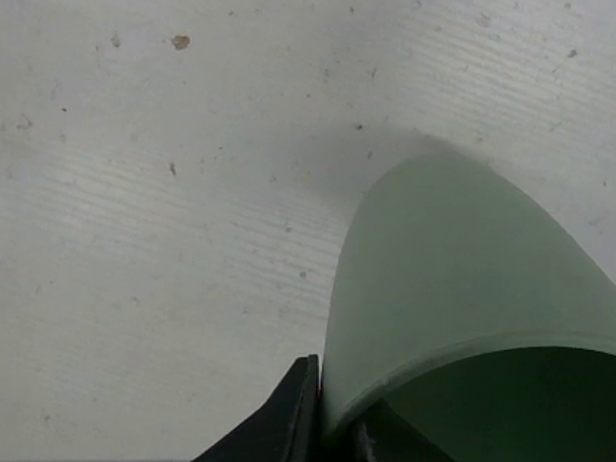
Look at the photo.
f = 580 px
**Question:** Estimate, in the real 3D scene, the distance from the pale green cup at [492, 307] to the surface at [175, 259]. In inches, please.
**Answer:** 6.4

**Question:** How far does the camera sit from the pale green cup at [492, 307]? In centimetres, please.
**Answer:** 10.8

